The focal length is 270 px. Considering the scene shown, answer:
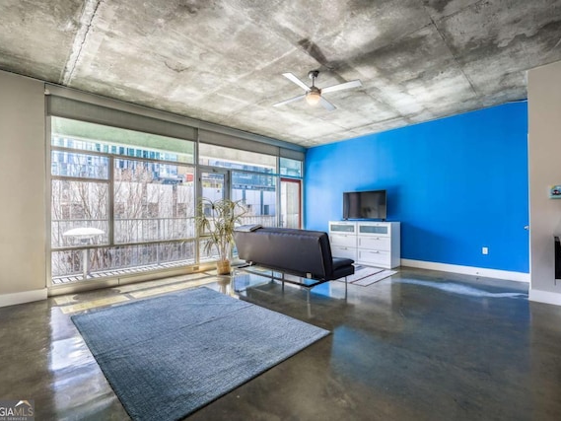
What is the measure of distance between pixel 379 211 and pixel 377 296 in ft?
8.62

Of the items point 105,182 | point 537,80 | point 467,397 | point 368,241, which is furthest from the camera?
point 368,241

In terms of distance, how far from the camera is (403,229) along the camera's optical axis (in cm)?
591

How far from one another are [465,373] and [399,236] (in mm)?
4135

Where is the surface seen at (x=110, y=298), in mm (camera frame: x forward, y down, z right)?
(3916, 1246, -2401)

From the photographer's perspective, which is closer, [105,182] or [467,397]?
[467,397]

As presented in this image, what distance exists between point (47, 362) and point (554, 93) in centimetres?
607

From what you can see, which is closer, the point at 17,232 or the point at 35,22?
the point at 35,22

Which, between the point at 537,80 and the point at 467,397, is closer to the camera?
the point at 467,397

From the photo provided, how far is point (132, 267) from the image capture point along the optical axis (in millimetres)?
4950

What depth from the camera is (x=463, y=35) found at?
2773 millimetres

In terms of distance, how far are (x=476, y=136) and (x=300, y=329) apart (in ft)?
15.7

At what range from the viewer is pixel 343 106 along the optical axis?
4.75 meters

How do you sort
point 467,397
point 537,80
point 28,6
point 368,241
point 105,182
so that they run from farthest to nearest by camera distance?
point 368,241 → point 105,182 → point 537,80 → point 28,6 → point 467,397

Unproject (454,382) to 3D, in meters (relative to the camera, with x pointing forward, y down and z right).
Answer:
(1.89, 1.22, 1.23)

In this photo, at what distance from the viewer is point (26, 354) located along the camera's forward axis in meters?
2.39

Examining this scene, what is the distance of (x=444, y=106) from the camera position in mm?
4774

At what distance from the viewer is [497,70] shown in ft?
11.4

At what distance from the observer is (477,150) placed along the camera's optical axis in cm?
491

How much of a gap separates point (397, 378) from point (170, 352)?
6.10ft

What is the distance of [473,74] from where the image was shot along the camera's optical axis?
11.8 ft

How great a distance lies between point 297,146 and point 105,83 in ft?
15.7

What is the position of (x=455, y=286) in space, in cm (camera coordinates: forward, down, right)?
(424, 120, 278)
